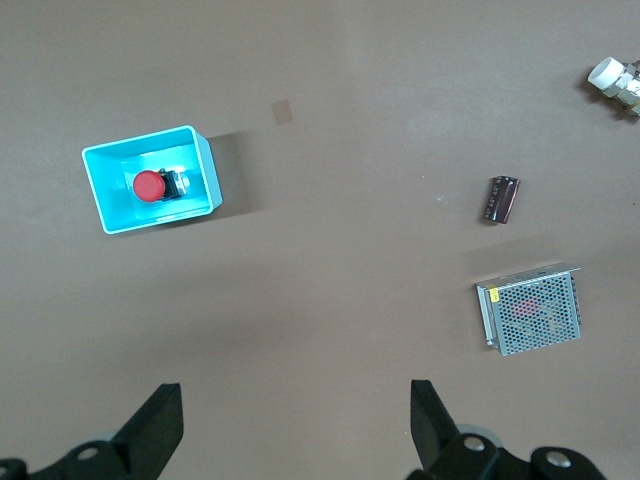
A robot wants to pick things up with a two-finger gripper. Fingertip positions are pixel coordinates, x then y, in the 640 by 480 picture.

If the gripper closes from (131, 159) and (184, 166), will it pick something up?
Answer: No

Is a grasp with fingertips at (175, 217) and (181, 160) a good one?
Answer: No

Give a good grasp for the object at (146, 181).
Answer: [[156, 162], [160, 209]]

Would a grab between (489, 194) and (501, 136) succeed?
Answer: No

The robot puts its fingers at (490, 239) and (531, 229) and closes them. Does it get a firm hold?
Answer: No

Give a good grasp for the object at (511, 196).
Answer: [[480, 224], [515, 171]]

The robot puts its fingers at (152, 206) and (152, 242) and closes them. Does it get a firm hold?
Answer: Yes

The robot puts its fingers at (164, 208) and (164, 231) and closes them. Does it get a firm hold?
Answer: Yes

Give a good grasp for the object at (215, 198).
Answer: [[160, 126], [164, 152]]

